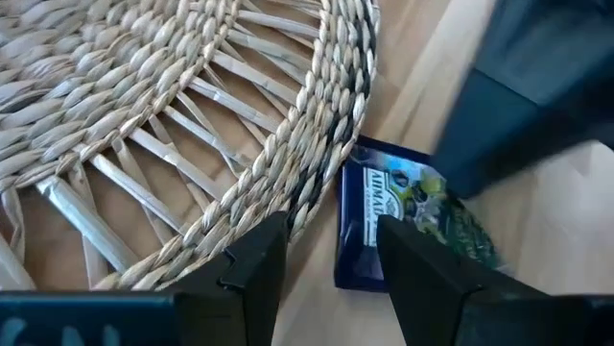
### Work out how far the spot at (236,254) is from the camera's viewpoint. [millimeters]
73 mm

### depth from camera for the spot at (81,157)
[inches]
3.4 in

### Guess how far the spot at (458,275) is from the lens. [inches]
2.6 in

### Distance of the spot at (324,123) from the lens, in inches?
4.5 in

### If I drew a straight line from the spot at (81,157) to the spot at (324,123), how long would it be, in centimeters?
7.7 cm

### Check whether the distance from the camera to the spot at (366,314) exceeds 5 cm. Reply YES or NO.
YES

